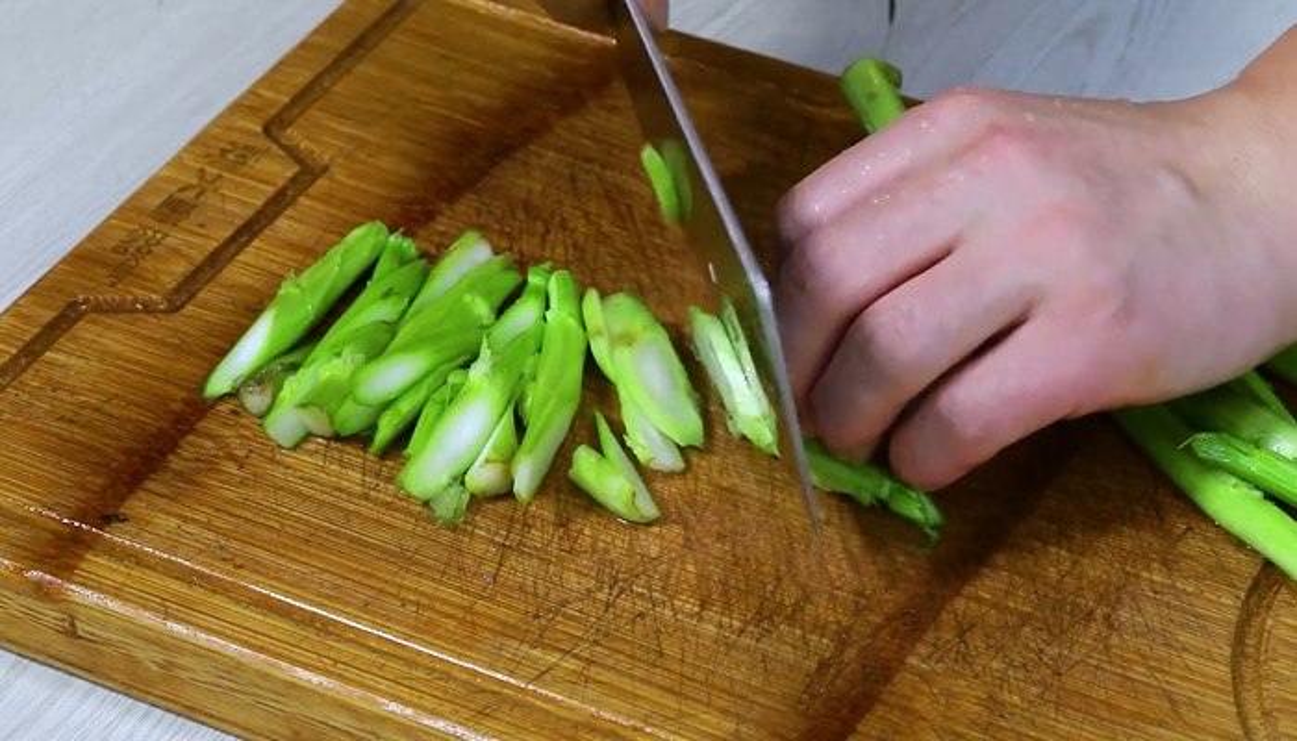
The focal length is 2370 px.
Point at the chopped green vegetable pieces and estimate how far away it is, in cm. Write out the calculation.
Position in the image: (553, 386)
Endpoints: (530, 499), (571, 275)
Apparent size = √((571 - 530)² + (499 - 275)²) = 228 px
Real size ≈ 5.2 cm
Depth = focal length × real size / apparent size = 2370 × 5.2 / 228 = 54.1 cm
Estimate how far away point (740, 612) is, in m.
0.507
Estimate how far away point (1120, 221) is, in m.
0.497
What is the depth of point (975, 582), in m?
0.517
